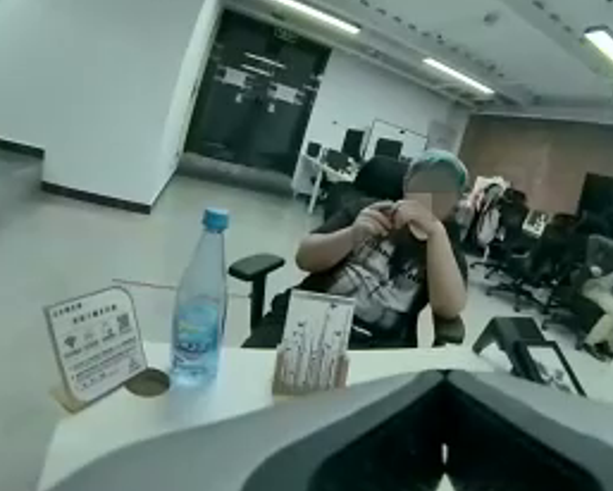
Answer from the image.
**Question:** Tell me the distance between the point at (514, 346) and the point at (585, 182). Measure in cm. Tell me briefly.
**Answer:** A string stretched from the point at (514, 346) to the point at (585, 182) would measure 422.9 centimeters.

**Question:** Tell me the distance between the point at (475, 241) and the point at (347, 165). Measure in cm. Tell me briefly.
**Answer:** A string stretched from the point at (475, 241) to the point at (347, 165) would measure 177.8 centimeters.

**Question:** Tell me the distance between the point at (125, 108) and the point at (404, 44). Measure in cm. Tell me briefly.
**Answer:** A string stretched from the point at (125, 108) to the point at (404, 44) would measure 331.1 centimeters.

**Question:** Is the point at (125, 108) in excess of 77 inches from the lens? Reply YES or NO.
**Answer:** YES.

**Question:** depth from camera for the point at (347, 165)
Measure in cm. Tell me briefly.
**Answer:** Looking through the camera, the point at (347, 165) is about 427.4 centimeters away.

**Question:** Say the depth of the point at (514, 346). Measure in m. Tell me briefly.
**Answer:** Along the camera's viewing axis, the point at (514, 346) is 0.593 meters out.

